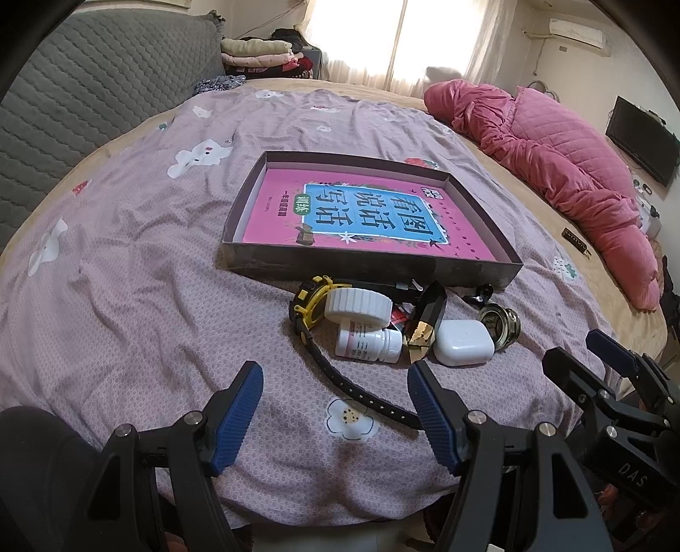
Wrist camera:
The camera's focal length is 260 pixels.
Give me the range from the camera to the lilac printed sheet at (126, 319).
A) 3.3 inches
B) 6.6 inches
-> B) 6.6 inches
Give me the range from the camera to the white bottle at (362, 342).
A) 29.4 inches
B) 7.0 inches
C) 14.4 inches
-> B) 7.0 inches
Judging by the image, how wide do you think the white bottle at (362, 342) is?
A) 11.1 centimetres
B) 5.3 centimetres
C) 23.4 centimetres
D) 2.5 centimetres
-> D) 2.5 centimetres
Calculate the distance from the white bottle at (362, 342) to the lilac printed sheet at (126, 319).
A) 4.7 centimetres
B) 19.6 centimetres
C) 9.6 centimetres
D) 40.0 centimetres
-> B) 19.6 centimetres
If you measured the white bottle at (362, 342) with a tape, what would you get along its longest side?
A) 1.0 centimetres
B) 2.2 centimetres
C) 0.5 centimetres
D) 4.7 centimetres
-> D) 4.7 centimetres
